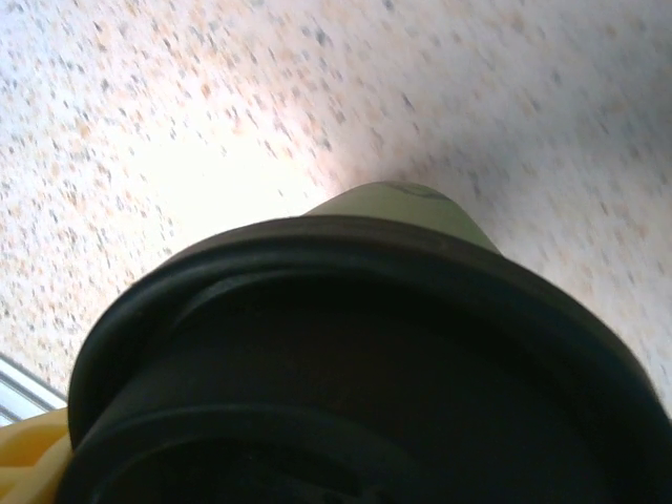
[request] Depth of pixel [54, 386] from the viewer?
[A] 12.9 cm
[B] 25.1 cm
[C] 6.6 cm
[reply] B
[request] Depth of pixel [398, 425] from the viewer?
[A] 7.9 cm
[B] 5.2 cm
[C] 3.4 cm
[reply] C
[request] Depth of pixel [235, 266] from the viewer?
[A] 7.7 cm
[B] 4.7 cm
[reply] B
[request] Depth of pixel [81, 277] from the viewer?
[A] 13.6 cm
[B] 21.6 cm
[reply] B
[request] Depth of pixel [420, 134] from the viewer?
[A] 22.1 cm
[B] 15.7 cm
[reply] B
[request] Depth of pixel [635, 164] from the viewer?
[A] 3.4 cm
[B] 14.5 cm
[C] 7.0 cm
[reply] B
